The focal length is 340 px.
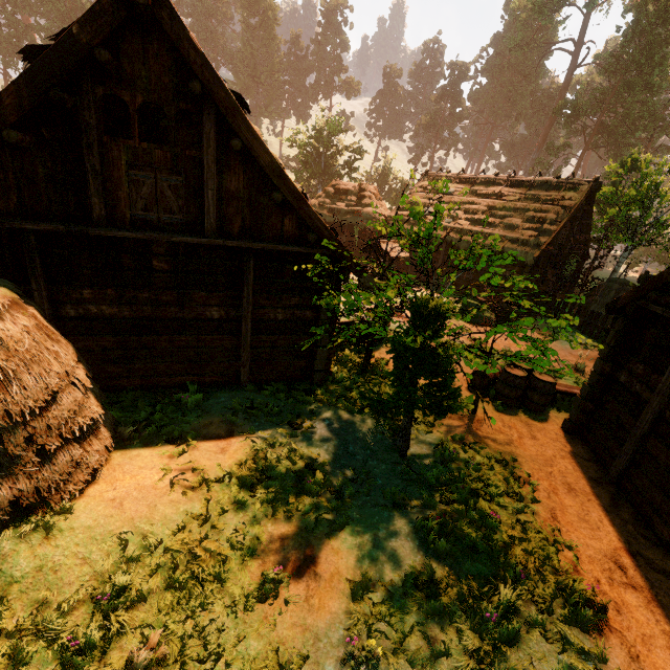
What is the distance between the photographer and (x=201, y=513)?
5.21 m

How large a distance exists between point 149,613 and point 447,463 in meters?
5.71

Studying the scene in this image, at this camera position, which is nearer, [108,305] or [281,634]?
[281,634]

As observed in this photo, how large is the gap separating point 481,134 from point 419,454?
239ft

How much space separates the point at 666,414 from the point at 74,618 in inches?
387

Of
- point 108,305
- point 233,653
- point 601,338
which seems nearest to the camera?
point 233,653

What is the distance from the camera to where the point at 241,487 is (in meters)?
5.88

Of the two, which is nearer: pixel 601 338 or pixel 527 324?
pixel 527 324

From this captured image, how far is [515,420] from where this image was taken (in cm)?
914

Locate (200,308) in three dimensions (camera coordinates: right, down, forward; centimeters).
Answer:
(-313, -62, 779)

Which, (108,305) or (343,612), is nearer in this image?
(343,612)

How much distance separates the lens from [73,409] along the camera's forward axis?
4.79 m

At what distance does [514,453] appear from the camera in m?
7.80

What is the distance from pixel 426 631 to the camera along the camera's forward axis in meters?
4.27

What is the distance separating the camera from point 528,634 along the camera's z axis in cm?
437

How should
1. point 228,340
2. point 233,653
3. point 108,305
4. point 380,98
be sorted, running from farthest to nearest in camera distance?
point 380,98 > point 228,340 > point 108,305 > point 233,653

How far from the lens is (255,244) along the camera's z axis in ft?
24.5

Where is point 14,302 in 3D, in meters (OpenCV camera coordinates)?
(-4.32, -0.44, 4.51)

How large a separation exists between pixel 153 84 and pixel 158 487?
23.5 feet

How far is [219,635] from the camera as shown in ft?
13.3

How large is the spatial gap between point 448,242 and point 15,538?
2379 cm

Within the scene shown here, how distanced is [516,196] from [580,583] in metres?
22.9

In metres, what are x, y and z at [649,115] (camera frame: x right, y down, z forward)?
(37.18, -25.92, 39.59)
